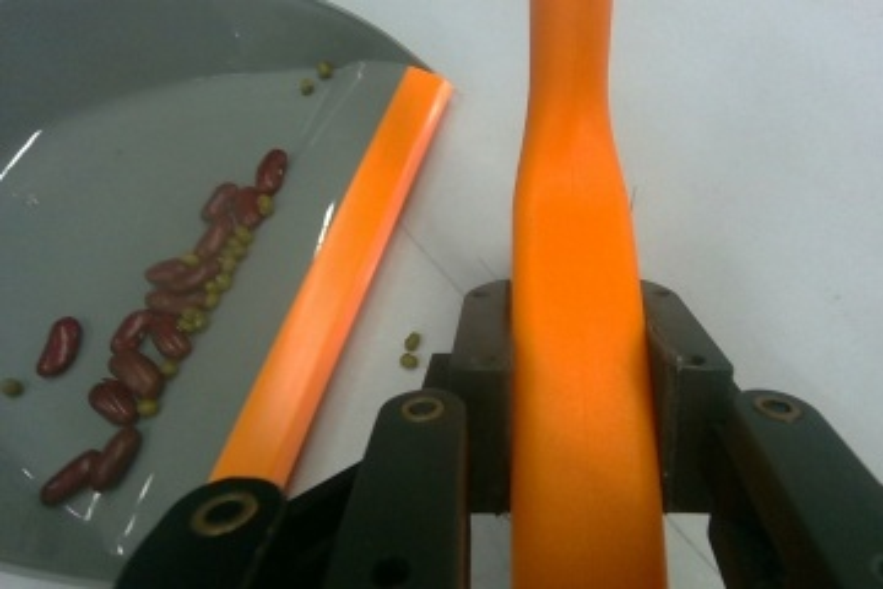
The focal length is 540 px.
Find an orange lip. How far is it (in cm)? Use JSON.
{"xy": [344, 268], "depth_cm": 15.5}
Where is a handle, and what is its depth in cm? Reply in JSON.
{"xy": [577, 246], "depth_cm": 9.7}
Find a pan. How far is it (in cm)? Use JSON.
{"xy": [111, 185], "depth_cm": 18.7}
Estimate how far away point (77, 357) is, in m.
0.160
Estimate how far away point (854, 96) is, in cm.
20.1
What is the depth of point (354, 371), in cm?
15.8
